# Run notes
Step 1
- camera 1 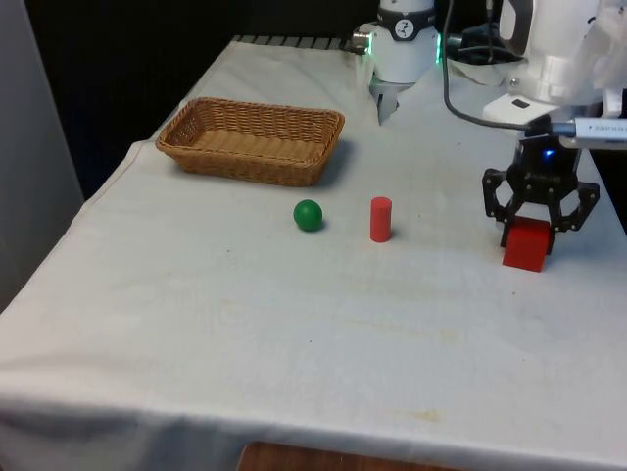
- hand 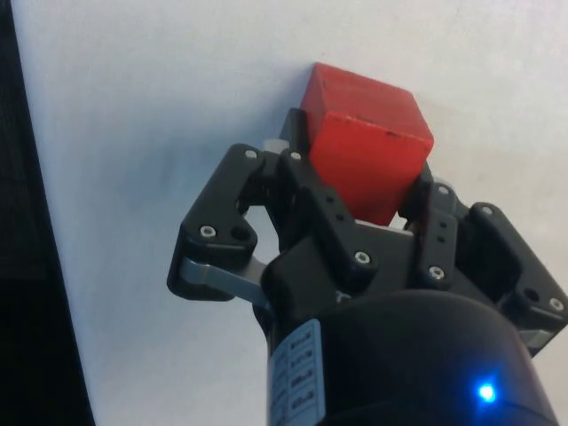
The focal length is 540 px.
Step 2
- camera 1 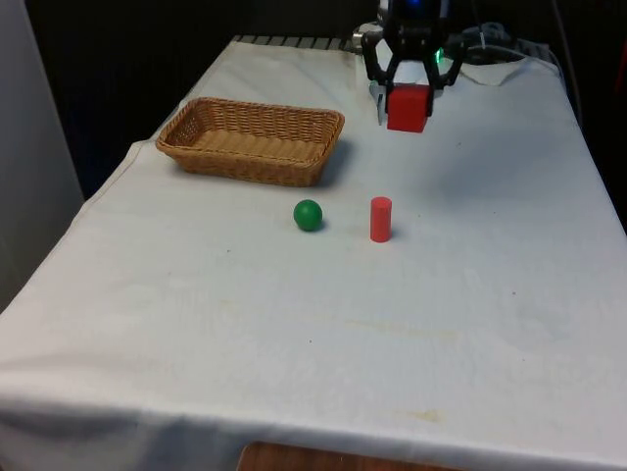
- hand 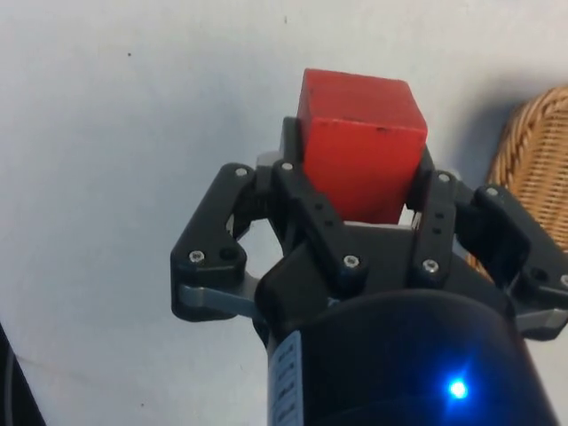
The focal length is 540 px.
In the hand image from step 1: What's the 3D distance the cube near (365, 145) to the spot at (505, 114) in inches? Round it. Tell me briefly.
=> Close to 4 inches.
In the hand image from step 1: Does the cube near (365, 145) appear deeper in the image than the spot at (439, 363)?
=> yes
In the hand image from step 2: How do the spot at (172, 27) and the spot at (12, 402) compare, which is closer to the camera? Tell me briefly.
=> The spot at (172, 27).
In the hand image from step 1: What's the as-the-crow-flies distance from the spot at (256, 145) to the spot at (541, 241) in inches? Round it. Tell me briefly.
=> 7 inches or so.
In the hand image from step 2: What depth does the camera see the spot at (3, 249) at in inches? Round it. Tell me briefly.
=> Roughly 19 inches from the viewpoint.
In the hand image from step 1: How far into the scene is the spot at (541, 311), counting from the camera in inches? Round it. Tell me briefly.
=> The depth is 6 inches.
